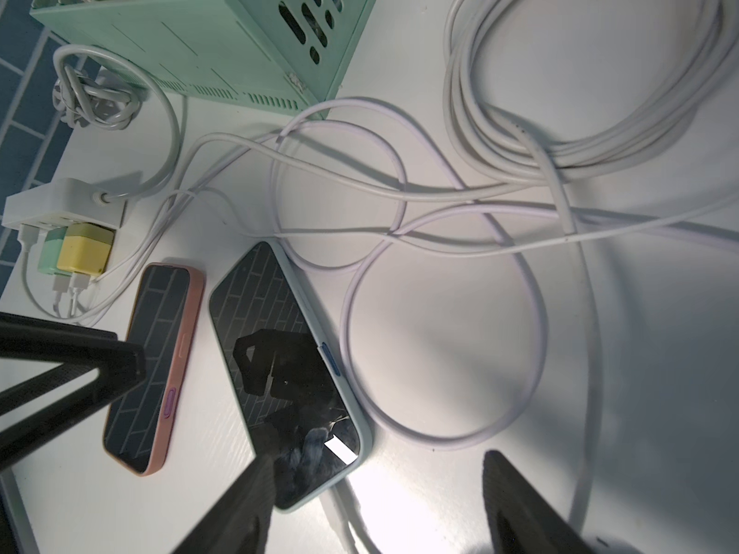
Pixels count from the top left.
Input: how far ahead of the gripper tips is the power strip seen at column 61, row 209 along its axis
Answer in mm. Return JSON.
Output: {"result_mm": 219}
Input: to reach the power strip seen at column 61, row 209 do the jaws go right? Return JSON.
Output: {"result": false}
